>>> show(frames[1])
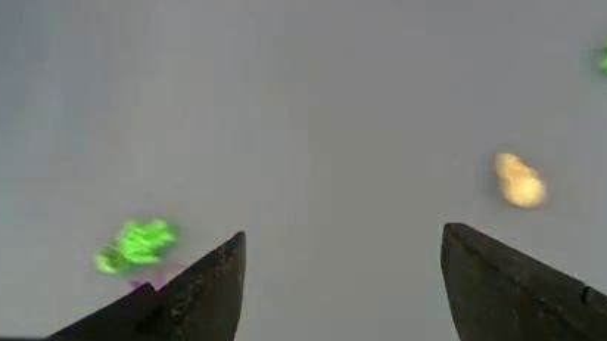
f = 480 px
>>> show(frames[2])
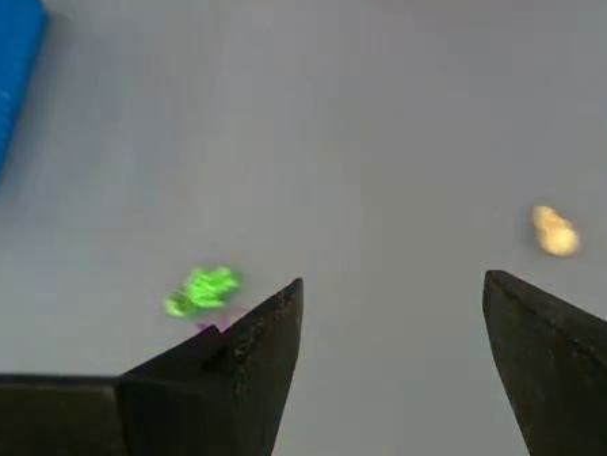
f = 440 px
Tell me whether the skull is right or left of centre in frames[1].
Right

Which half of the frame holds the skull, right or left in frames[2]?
Right

